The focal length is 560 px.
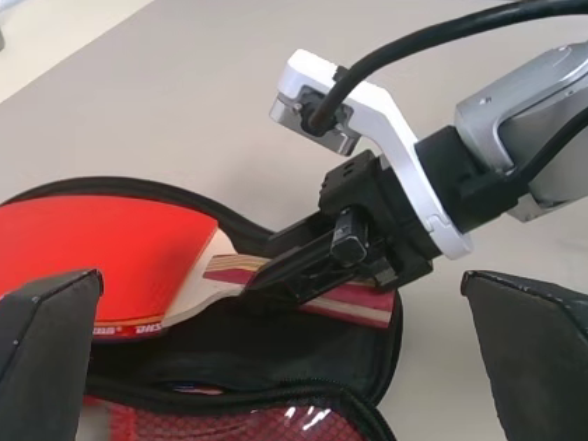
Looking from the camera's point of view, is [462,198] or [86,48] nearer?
[462,198]

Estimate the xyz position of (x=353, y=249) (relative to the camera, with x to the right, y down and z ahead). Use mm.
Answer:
(24, 12, 233)

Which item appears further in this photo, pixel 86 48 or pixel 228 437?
pixel 86 48

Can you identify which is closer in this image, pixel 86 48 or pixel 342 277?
pixel 342 277

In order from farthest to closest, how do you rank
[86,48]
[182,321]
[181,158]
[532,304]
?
[86,48] → [181,158] → [182,321] → [532,304]

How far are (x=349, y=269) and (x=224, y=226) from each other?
12.0cm

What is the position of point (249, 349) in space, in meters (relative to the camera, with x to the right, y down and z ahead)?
(-0.022, 0.065, 0.274)

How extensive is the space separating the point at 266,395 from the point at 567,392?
19.0 cm

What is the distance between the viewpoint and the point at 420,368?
0.880 feet

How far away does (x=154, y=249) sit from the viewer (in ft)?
1.00

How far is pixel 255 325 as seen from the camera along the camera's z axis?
0.29 meters

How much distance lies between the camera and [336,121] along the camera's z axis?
228 mm

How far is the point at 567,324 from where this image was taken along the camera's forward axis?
7.6cm

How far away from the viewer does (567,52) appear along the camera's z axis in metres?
0.23

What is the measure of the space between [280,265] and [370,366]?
0.211ft

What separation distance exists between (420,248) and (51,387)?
0.638 ft

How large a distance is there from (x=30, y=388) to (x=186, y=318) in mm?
199

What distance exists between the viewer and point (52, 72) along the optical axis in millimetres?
584

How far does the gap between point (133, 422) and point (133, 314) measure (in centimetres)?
4.9

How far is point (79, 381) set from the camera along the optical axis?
88 millimetres

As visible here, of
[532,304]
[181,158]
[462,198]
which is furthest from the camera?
[181,158]

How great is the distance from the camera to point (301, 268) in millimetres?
259

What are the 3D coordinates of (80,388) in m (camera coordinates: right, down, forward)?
(-0.036, 0.028, 0.088)
